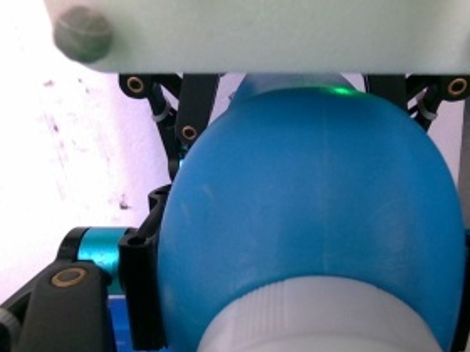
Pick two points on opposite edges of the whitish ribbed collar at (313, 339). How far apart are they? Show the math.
Actual span: about 3.6 cm
Endpoints: (202, 339), (435, 339)
Span in pixels = 435 - 202 = 233 px
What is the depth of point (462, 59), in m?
0.060
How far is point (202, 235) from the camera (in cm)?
6.9
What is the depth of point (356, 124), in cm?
7.0
